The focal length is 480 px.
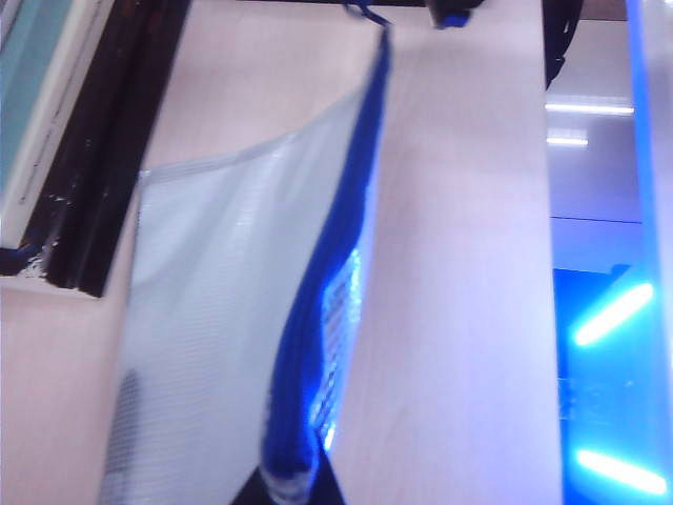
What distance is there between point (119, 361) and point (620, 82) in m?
1.33

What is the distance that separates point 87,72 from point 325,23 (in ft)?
0.65

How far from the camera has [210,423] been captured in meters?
0.32

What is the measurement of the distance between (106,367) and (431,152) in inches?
11.26

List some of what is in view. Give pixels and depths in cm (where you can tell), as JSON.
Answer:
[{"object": "pale wooden bench", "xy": [464, 262], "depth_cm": 34.4}, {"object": "narrow bright blue zipper strip", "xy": [326, 274]}]

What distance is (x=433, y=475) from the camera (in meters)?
0.30

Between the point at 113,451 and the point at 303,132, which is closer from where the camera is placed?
the point at 113,451

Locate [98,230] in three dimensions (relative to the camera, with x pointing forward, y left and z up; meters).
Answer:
(0.346, 0.178, 0.017)

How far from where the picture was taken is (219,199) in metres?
0.37

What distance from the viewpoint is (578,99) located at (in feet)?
3.98

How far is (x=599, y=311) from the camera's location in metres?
0.76

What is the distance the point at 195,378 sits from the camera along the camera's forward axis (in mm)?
328

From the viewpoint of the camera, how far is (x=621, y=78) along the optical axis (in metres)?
1.22

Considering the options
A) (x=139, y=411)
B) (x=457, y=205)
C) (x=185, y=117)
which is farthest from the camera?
(x=185, y=117)

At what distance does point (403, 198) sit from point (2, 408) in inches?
12.60

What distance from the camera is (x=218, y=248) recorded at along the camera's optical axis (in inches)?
14.11

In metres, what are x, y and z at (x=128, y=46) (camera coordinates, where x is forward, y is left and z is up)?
(0.379, 0.171, 0.164)

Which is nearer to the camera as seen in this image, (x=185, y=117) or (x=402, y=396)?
(x=402, y=396)
